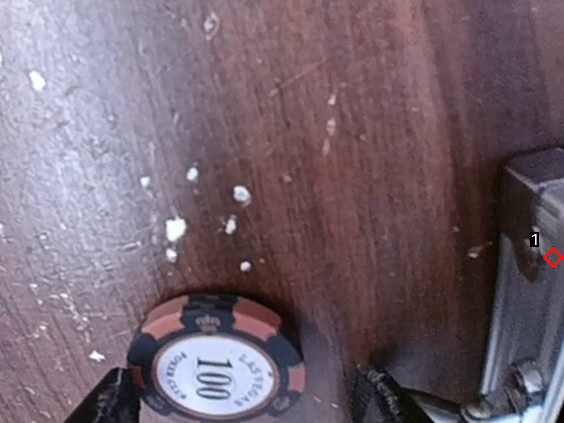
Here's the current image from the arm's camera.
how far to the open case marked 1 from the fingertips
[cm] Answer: 6.9 cm
